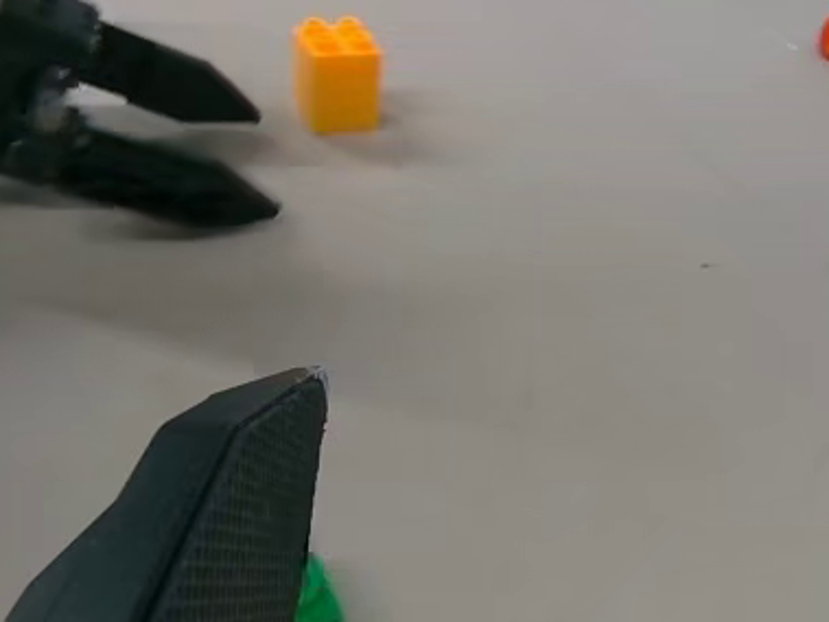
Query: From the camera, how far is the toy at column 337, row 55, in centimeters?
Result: 35.9 centimeters.
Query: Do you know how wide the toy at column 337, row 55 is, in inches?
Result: 1.4 inches.
